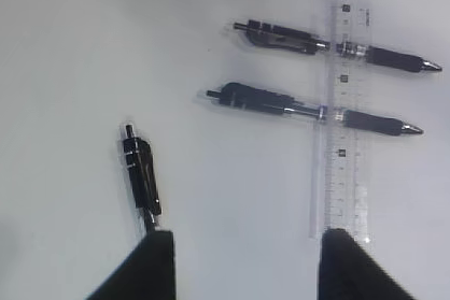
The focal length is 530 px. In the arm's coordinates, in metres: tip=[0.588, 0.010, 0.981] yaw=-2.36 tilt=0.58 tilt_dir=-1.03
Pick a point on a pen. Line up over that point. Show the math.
Pen: pixel (236, 95)
Where the gripper would land: (190, 243)
Offset right in the picture ≈ 0.026 m
Offset up in the picture ≈ 0.093 m
Picture right, in the arm's axes = (cos(yaw), sin(yaw)) = (cos(-2.36), sin(-2.36)) = (-0.710, -0.704)
Picture up, in the arm's axes = (-sin(yaw), cos(yaw)) = (0.704, -0.710)
Move = offset right · picture right + offset up · picture up = 0.026 · (-0.710, -0.704) + 0.093 · (0.704, -0.710) = (0.047, -0.084) m
Goal = tip + move = (0.588, 0.010) + (0.047, -0.084) = (0.635, -0.074) m
Length of the move = √(0.047² + (-0.084)²) = 0.096 m
Lined up before moving (within 0.02 m)? 0.096 ≥ 0.02, so no
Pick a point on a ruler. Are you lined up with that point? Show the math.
Ruler: pixel (347, 146)
Where the gripper would land: (190, 243)
Offset right in the picture ≈ 0.101 m
Offset up in the picture ≈ 0.063 m
Picture right, in the arm's axes = (cos(yaw), sin(yaw)) = (cos(-2.36), sin(-2.36)) = (-0.710, -0.704)
Picture up, in the arm's axes = (-sin(yaw), cos(yaw)) = (0.704, -0.710)
Move = offset right · picture right + offset up · picture up = 0.101 · (-0.710, -0.704) + 0.063 · (0.704, -0.710) = (-0.027, -0.116) m
Goal = tip + move = (0.588, 0.010) + (-0.027, -0.116) = (0.561, -0.106) m
Length of the move = √((-0.027)² + (-0.116)²) = 0.119 m
Lined up (within 0.02 m)? 0.119 ≥ 0.02, so no
